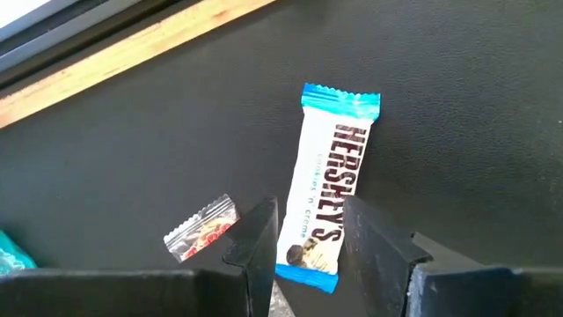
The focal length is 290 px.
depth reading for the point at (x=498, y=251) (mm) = 121
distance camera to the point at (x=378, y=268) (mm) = 74
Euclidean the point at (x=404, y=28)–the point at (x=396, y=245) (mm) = 97
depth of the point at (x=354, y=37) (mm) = 126
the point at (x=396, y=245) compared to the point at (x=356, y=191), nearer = point at (x=396, y=245)
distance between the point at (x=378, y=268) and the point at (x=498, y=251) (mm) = 83
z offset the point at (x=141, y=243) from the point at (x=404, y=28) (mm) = 35
